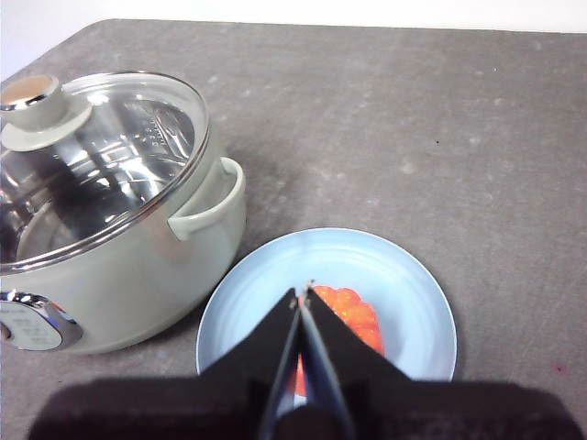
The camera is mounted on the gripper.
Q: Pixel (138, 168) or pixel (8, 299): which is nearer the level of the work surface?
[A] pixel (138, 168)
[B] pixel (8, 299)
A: A
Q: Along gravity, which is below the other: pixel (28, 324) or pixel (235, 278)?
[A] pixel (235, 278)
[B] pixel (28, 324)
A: A
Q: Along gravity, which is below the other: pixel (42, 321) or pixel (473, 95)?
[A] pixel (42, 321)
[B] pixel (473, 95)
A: B
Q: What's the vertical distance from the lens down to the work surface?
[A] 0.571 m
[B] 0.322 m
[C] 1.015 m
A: B
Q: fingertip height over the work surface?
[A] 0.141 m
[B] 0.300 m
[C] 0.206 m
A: C
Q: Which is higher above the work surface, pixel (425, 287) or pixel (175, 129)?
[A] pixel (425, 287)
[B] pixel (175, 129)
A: B
